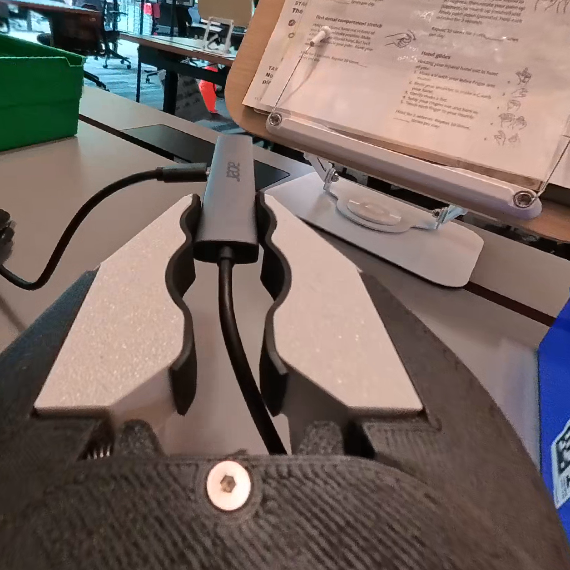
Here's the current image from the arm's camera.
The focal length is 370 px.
Query: How far is the point at (555, 153) from where the picture was taken? Tell me briefly.
Result: Estimated at 0.272 metres.
Query: Calculate the distance from the point at (277, 11) to the point at (26, 240). Tell me briefly.
Result: 0.305 metres
Query: The point at (33, 379) from the point at (363, 442), distance? Answer in a sentence.
Result: It comes to 0.059 metres.
